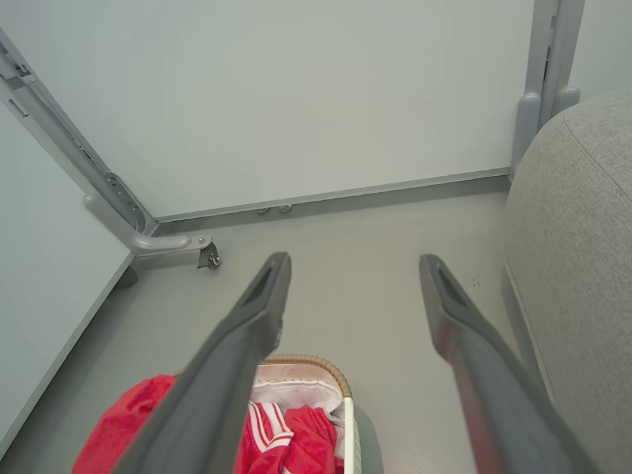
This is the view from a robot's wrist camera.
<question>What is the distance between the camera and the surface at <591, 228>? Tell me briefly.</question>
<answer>Close to 25.6 cm.</answer>
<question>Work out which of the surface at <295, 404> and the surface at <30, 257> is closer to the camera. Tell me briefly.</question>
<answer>The surface at <295, 404>, by the look of it.</answer>
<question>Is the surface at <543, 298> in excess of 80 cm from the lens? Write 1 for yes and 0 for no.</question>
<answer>0</answer>
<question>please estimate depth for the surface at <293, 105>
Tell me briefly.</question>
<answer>Close to 68.7 cm.</answer>
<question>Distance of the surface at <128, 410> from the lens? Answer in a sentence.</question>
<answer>That's 39.4 cm.</answer>
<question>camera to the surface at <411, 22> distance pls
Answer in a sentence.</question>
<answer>It's about 55.4 cm away.</answer>
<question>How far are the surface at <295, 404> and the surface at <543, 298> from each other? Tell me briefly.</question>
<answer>About 35.8 cm, straight-line.</answer>
